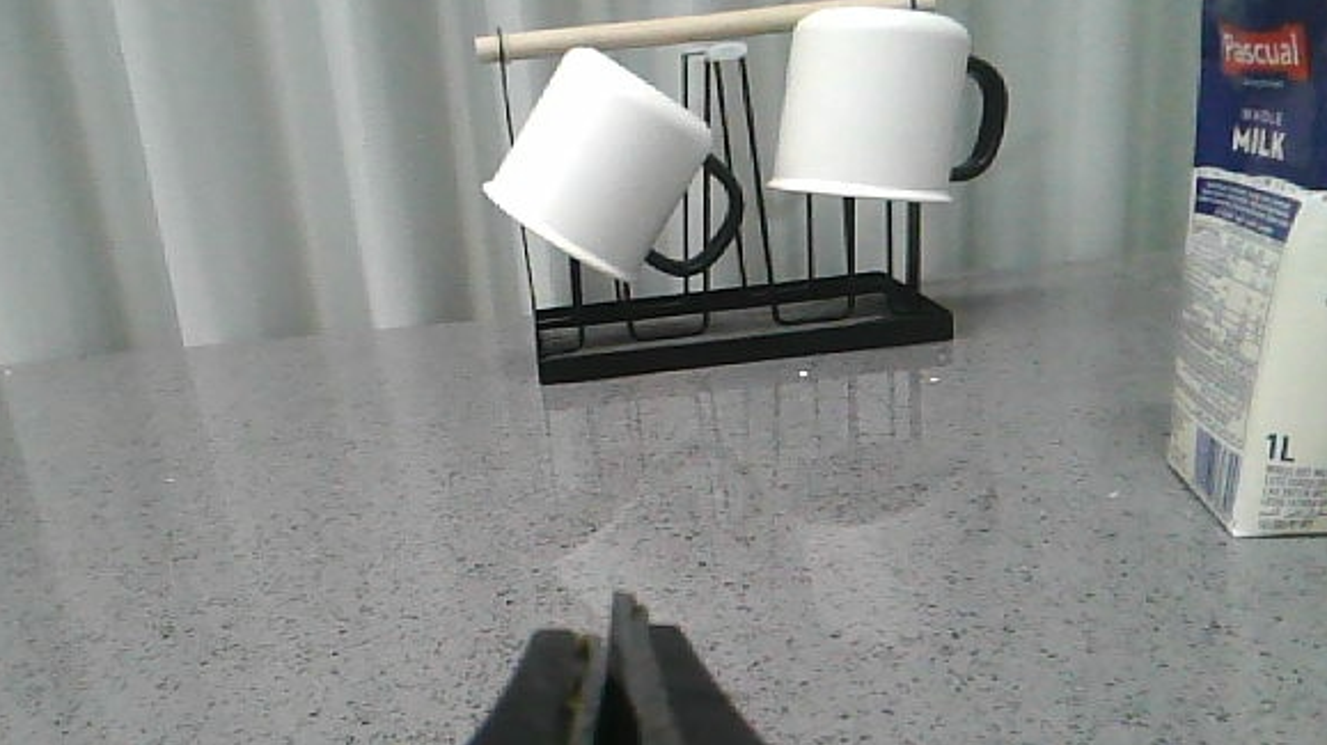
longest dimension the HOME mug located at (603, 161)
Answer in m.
Roughly 0.125m

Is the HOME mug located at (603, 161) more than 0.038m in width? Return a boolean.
True

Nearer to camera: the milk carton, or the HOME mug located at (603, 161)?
The milk carton

